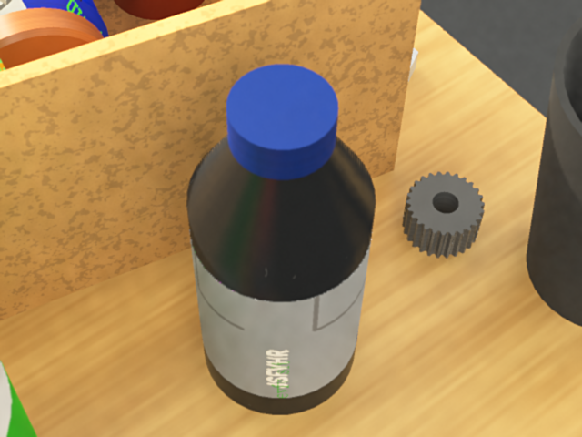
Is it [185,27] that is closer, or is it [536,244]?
[185,27]

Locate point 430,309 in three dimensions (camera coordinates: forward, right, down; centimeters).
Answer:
(39.9, 5.4, 3.5)

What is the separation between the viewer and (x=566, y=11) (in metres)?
1.691

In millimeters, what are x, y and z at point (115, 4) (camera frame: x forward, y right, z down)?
(486, -83, -101)

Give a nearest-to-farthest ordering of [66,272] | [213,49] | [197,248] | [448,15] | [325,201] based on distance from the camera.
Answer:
[325,201], [197,248], [213,49], [66,272], [448,15]

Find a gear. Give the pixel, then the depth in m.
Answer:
(443, 214), 0.404 m

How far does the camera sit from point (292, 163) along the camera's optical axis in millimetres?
273

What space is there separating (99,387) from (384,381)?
4.12 inches

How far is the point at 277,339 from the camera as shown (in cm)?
32.5

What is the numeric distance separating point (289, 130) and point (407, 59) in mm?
122

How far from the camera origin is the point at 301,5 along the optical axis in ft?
1.088

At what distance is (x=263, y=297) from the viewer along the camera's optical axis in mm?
304

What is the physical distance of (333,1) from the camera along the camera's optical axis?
33.7 cm

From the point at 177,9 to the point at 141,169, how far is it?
0.142 metres

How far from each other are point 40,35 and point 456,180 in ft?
0.557

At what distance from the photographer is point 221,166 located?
29.2cm

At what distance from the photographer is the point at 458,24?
5.482ft

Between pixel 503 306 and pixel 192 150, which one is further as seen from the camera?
pixel 503 306
